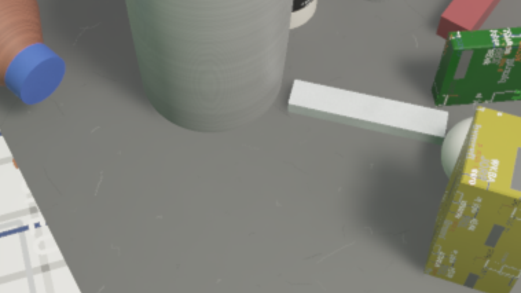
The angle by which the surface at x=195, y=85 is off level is 88°.
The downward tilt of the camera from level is 59°.
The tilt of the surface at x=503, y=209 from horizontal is 90°.
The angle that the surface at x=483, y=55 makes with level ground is 90°.
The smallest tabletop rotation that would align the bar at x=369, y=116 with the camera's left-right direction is 14°.
